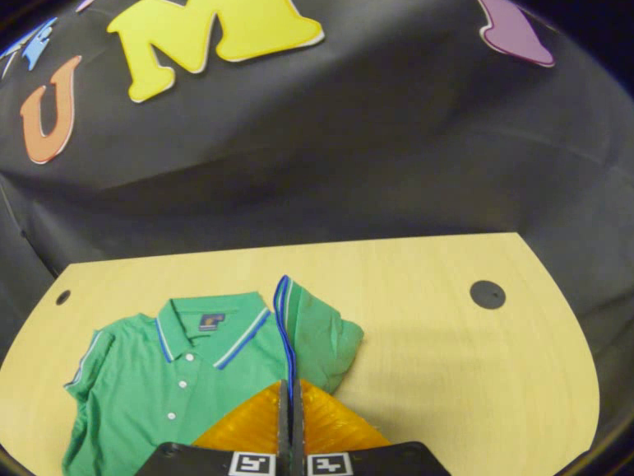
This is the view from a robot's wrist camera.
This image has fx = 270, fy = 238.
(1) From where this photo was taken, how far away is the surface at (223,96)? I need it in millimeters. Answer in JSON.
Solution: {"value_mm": 314}
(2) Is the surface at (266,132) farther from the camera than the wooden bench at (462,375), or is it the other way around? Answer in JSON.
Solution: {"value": "surface at (266,132)"}
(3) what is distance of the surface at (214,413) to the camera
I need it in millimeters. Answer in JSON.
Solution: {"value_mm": 194}
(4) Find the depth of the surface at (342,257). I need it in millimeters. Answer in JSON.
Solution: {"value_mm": 405}
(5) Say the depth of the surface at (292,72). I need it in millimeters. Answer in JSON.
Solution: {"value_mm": 283}
